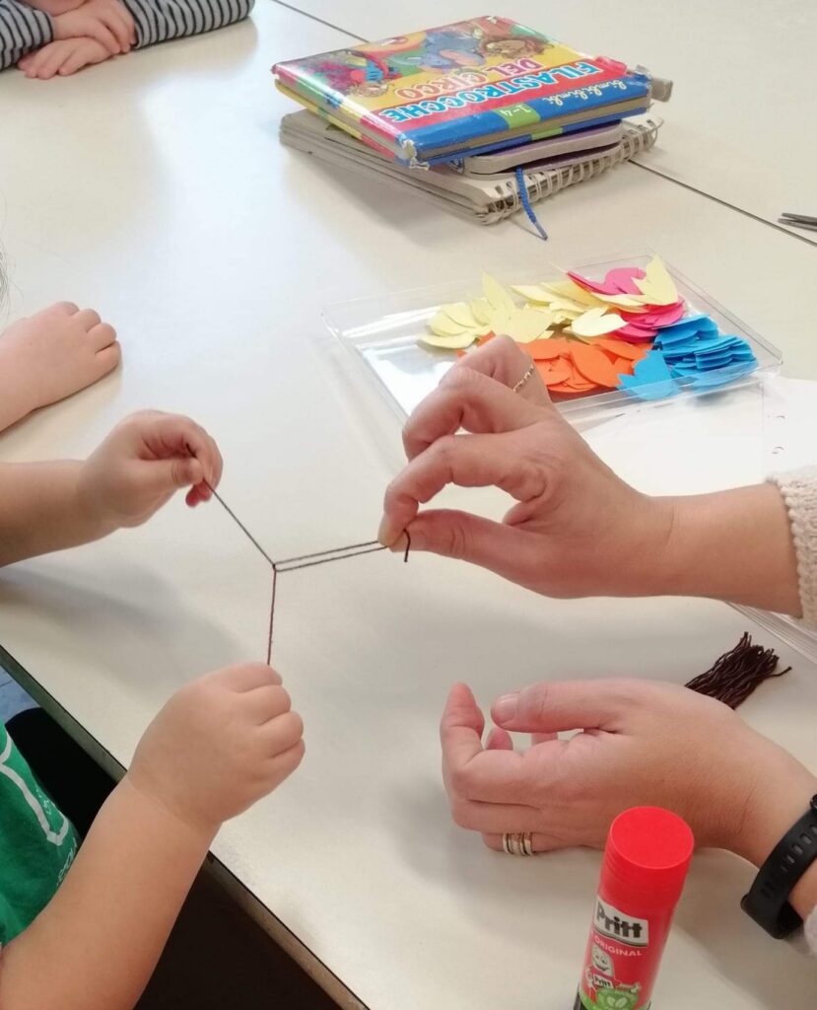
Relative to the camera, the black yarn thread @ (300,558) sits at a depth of 40.1 inches.
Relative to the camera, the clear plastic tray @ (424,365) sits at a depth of 45.4 inches.
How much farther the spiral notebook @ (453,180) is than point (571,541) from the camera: 13.9 inches.
